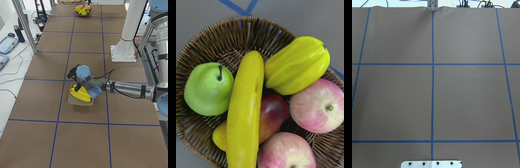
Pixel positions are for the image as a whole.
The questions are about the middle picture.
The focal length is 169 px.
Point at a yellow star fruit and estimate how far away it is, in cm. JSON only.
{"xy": [297, 64], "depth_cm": 20.8}
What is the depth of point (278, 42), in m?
0.269
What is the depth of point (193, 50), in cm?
24.4
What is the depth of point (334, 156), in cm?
26.1
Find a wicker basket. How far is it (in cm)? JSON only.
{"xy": [196, 44], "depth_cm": 24.2}
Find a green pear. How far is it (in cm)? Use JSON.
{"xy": [207, 88], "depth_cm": 20.1}
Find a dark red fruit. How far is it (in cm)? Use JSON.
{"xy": [273, 112], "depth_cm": 22.8}
